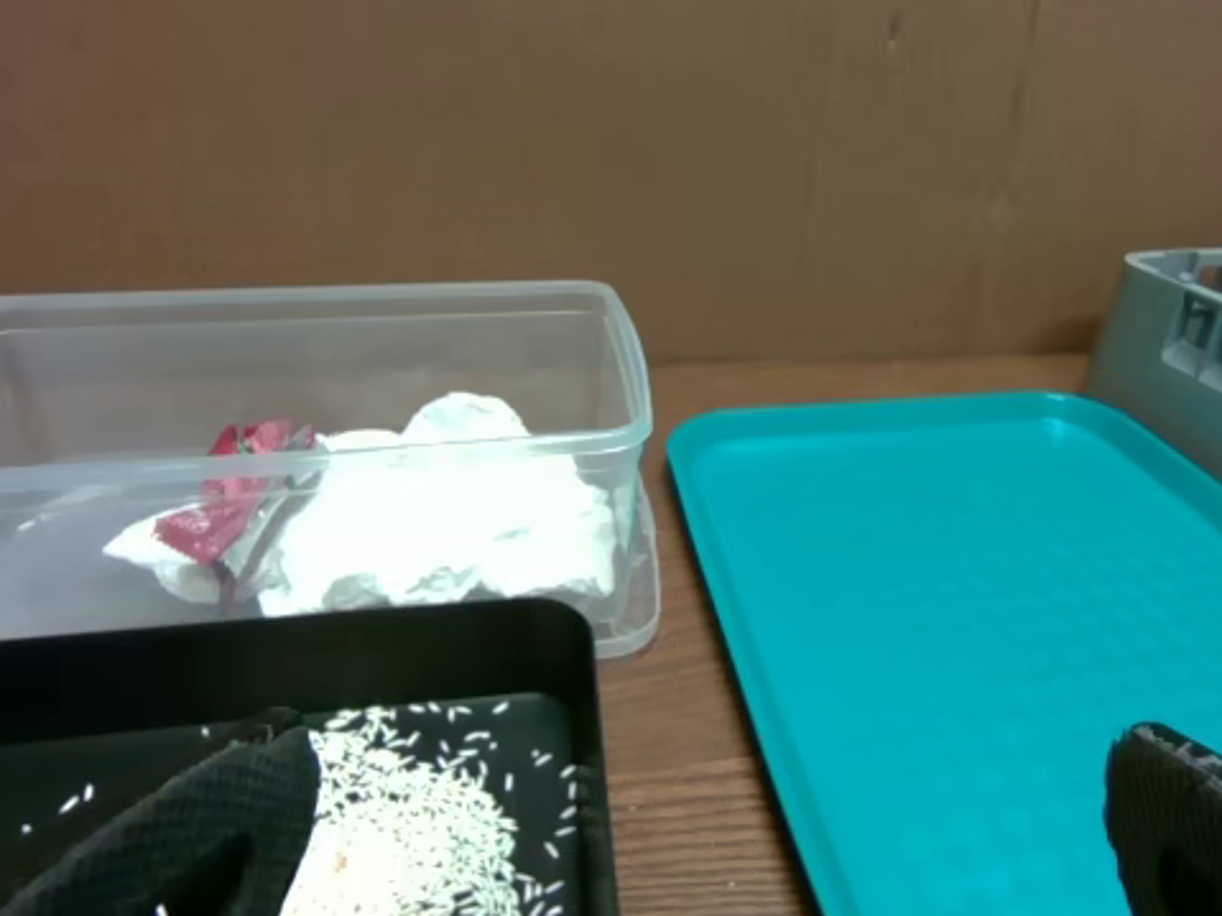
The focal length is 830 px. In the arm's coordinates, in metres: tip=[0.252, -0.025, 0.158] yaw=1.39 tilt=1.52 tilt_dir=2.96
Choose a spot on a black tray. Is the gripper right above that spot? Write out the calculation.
Black tray: at (47, 715)
Going straight down, the gripper lands: below the image
Gap right in the image ≈ -0.230 m
Gap up in the image ≈ 0.143 m
Image right, in the arm's axes = (cos(yaw), sin(yaw)) = (cos(1.39), sin(1.39)) = (0.180, 0.984)
Image up, in the arm's axes = (-sin(yaw), cos(yaw)) = (-0.984, 0.180)
Move = gap right × image right + gap up × image up = -0.230 × (0.180, 0.984) + 0.143 × (-0.984, 0.180) = (-0.182, -0.201) m
Target = tip + move = (0.252, -0.025) + (-0.182, -0.201) = (0.070, -0.226) m
Distance to move = √((-0.182)² + (-0.201)²) = 0.271 m
Lined up (within 0.02 m)? 0.271 ≥ 0.02, so no
